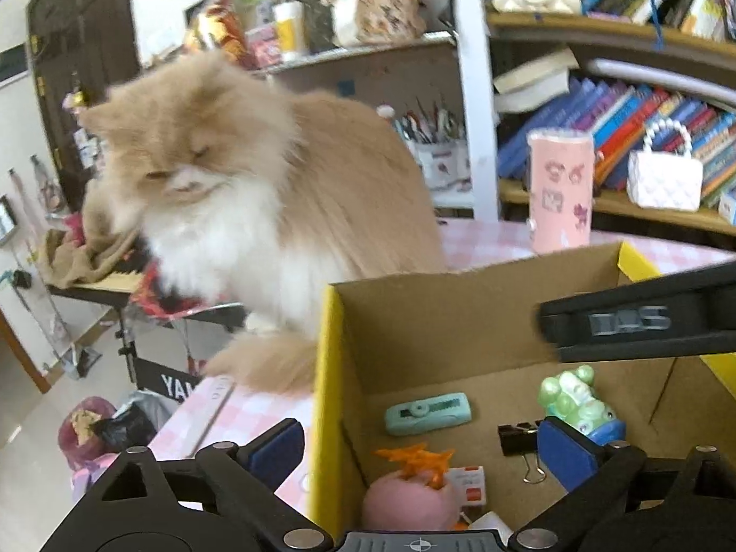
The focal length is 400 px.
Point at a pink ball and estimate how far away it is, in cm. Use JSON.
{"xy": [408, 502], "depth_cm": 19.5}
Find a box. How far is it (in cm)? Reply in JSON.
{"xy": [475, 332], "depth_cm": 31.9}
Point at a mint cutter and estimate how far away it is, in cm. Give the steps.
Position in the image: (427, 413)
Opposite edges: (385, 423), (470, 406)
Span in pixels = √((470 − 385)² + (423 − 406)²) = 87 px
True span ≈ 6.8 cm
Depth = focal length × true span ÷ span in pixels = 400 × 6.8 ÷ 87 = 31.3 cm
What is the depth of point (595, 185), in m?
0.581
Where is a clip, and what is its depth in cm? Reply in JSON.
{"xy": [520, 438], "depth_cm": 27.9}
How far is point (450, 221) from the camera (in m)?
0.629
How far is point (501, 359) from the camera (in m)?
0.340
